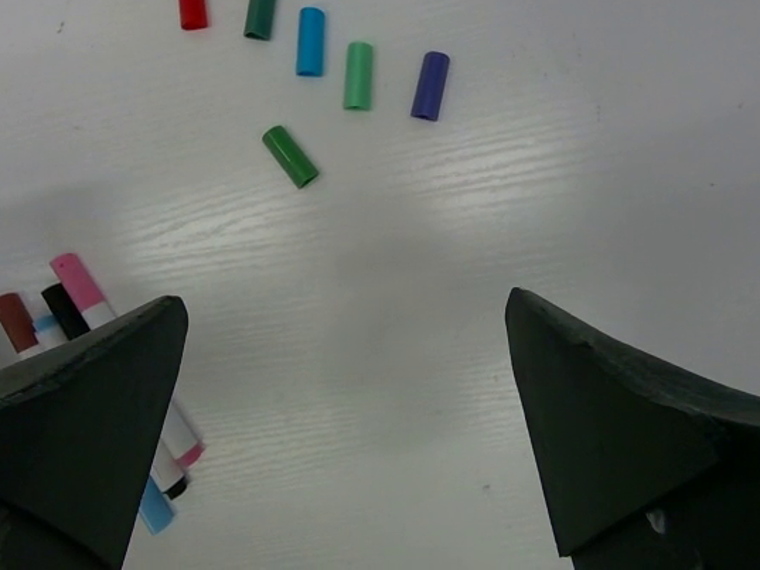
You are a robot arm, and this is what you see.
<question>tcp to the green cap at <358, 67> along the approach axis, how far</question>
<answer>around 14.6 centimetres</answer>
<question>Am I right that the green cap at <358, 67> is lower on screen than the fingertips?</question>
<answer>no</answer>
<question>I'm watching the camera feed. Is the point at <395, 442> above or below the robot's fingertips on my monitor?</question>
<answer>below</answer>
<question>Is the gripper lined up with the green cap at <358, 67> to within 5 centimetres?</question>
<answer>yes</answer>
